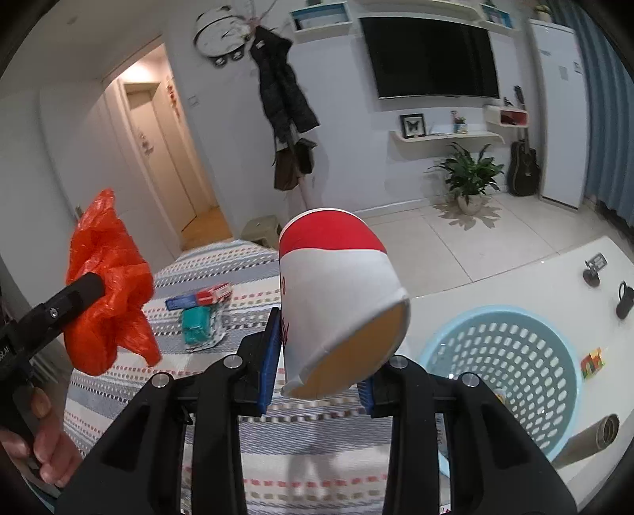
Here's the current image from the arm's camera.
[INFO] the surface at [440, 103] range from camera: 1.372 metres
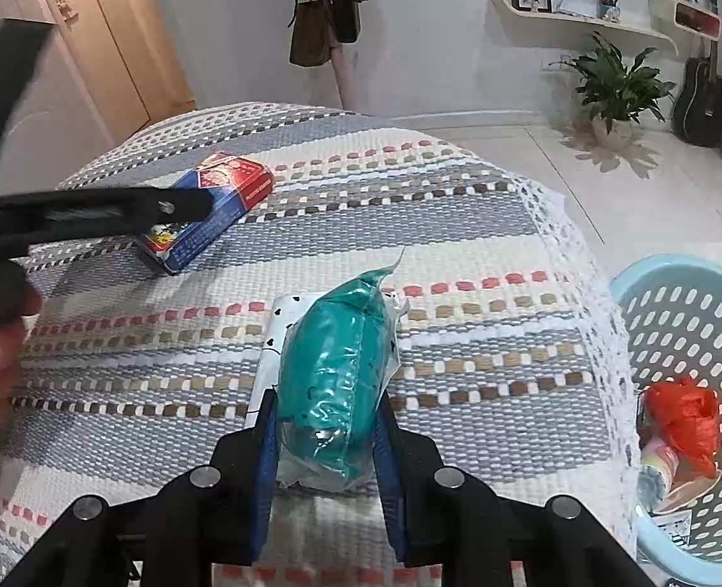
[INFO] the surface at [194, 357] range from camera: 0.177 metres
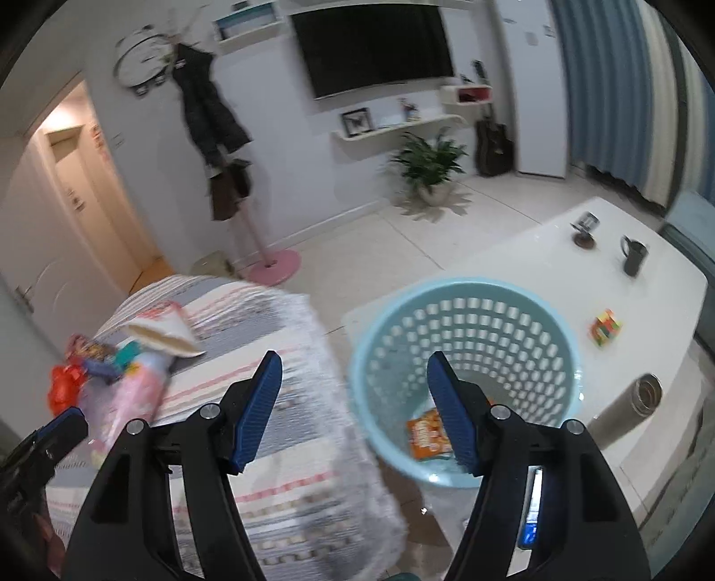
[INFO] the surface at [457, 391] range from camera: 0.086 metres
